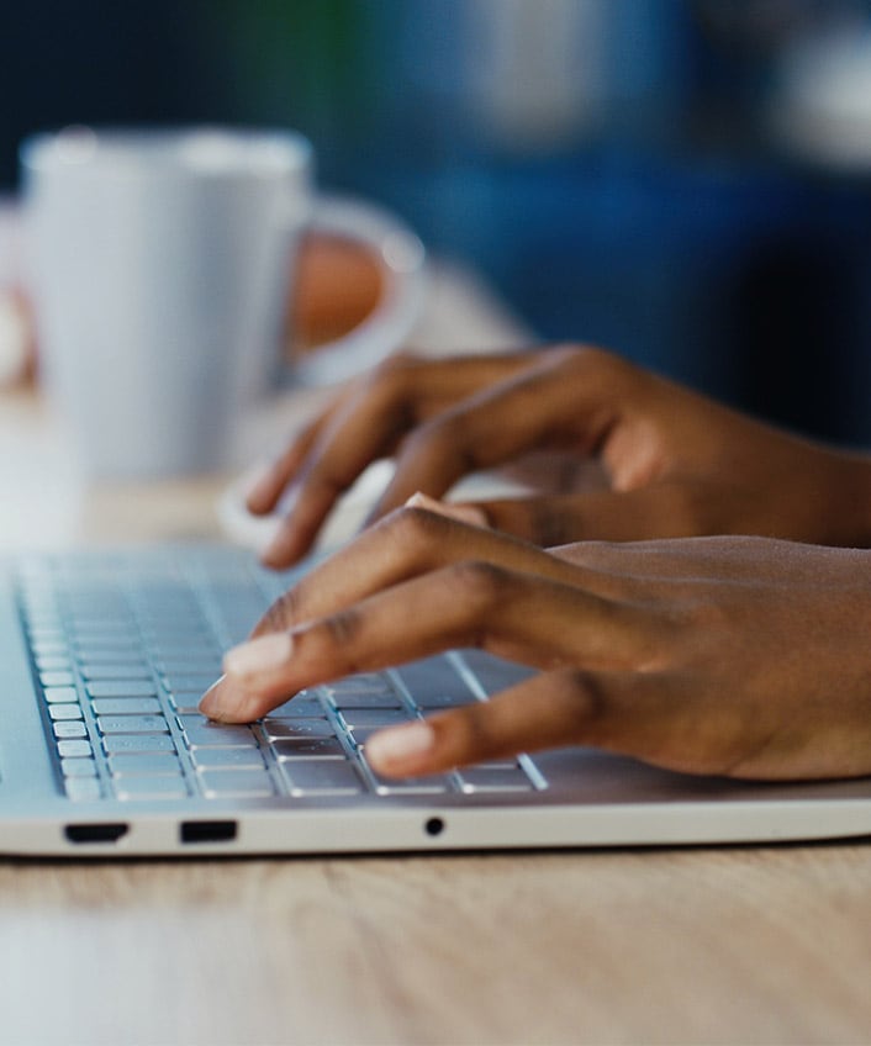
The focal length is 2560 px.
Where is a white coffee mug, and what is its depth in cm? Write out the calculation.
Pixel: (184, 286)
Opposite edges: (40, 338), (391, 216)
Size in pixels = sqrt((391 - 40)**2 + (338 - 216)**2) = 372 px
Real size ~ 12.1 cm
Depth = focal length * real size / size in pixels = 2560 * 12.1 / 372 = 83.3 cm
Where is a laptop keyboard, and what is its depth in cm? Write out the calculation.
Pixel: (173, 654)
Opposite edges: (28, 643), (539, 772)
Size in pixels = sqrt((539 - 28)**2 + (772 - 643)**2) = 527 px
Real size ~ 11.3 cm
Depth = focal length * real size / size in pixels = 2560 * 11.3 / 527 = 54.9 cm
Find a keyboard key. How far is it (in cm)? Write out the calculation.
Pixel: (410, 785)
Opposite edges: (375, 785), (449, 786)
Size in pixels = sqrt((449 - 375)**2 + (786 - 785)**2) = 74 px
Real size ~ 1.5 cm
Depth = focal length * real size / size in pixels = 2560 * 1.5 / 74 = 51.9 cm
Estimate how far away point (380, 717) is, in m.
0.538
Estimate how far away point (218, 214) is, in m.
0.813
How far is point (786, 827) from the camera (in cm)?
50.7
